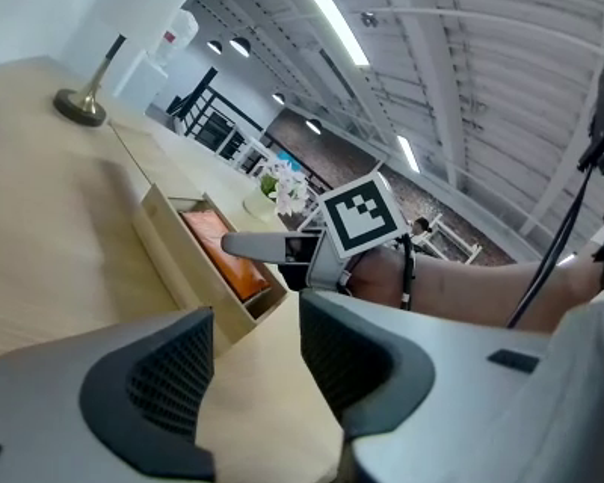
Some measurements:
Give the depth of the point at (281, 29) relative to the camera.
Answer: Around 10.7 ft.
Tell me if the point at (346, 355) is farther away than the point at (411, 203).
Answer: No.
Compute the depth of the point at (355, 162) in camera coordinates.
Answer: Around 15.0 ft.
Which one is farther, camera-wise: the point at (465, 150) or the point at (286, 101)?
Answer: The point at (286, 101).
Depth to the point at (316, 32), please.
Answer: Around 8.2 ft.
